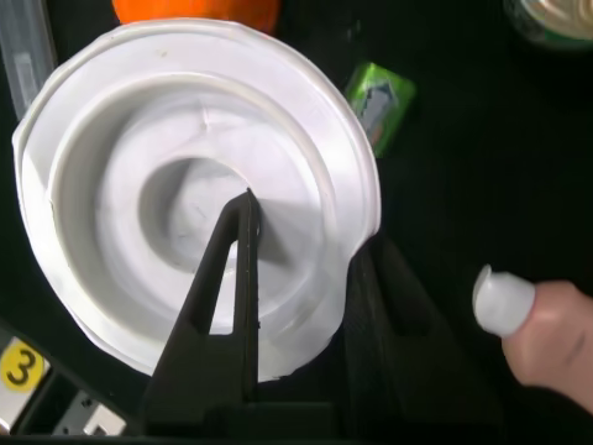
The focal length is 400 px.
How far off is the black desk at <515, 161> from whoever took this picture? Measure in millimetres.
191 millimetres.

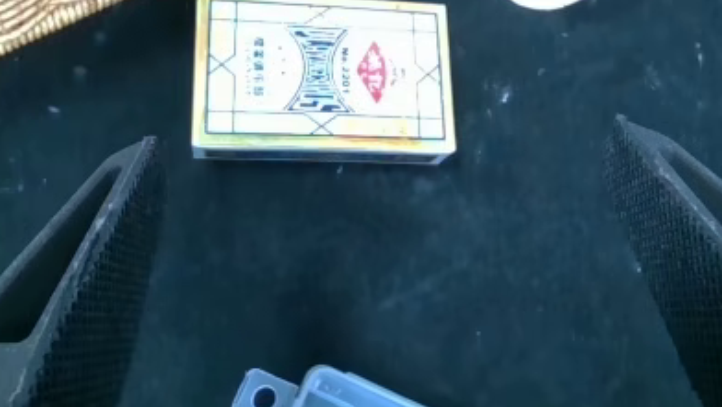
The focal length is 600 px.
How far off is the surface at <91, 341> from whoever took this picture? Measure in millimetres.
85 millimetres.

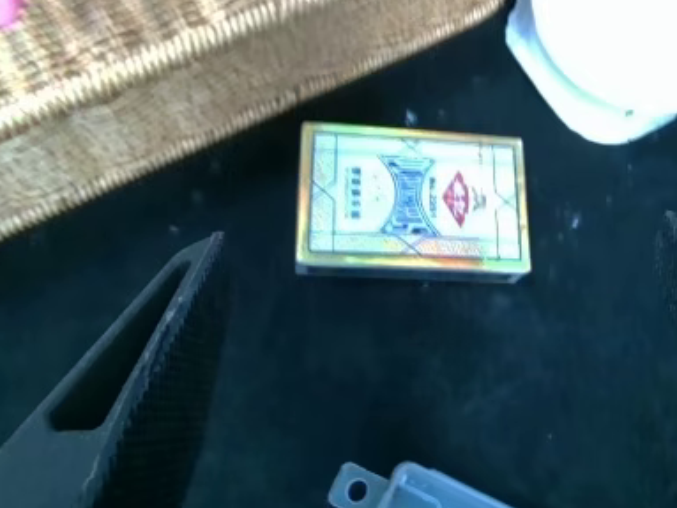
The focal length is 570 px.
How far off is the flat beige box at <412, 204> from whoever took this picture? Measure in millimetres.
235 millimetres.

